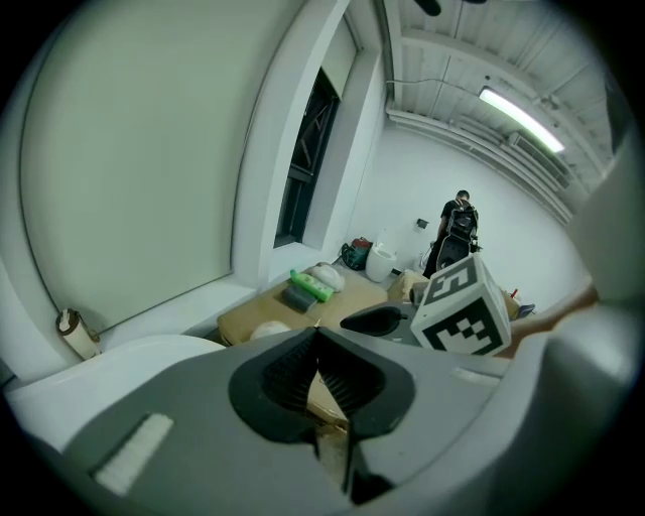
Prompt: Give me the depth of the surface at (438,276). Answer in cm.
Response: 13.4

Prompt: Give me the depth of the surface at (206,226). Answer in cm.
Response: 53.6

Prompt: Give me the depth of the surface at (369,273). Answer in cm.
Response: 226.6

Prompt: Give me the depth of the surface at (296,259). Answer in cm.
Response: 120.1

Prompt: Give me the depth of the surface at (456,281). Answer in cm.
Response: 9.9

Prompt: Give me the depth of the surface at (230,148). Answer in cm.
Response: 47.7

